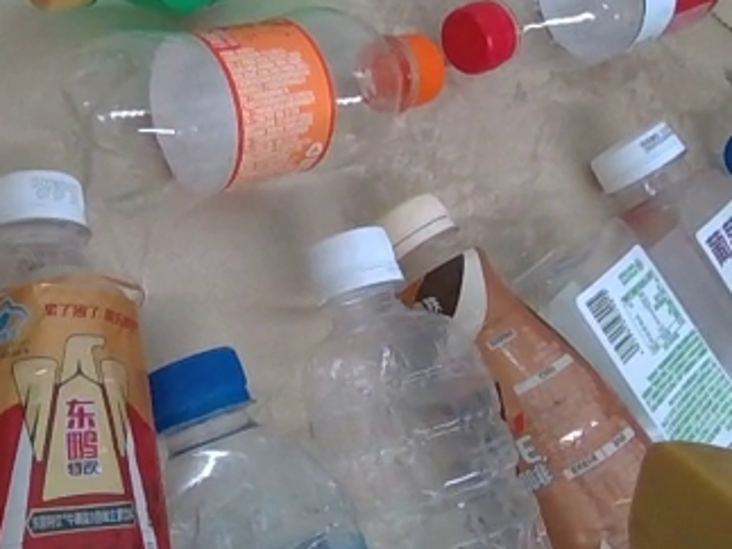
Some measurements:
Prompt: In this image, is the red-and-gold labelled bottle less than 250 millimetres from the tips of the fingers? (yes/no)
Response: yes

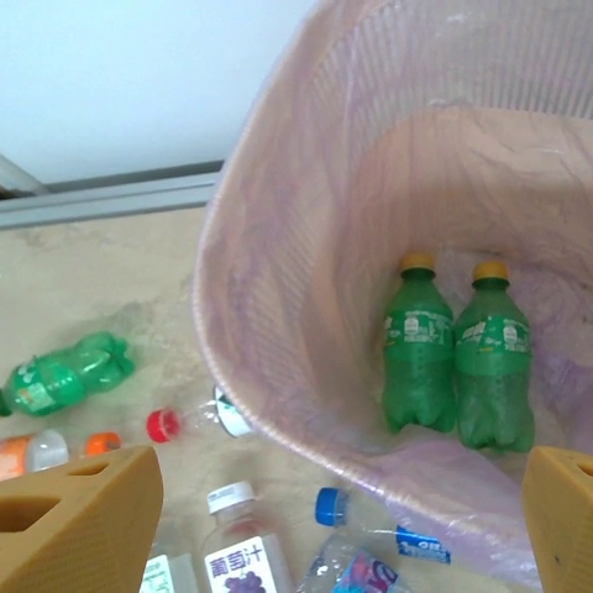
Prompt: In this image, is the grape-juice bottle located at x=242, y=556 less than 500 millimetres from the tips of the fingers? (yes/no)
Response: yes

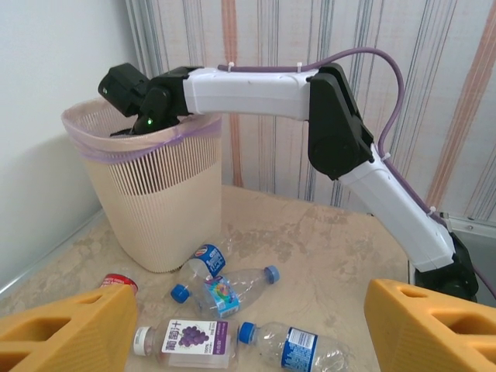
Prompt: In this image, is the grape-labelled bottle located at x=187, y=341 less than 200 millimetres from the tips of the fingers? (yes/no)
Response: no

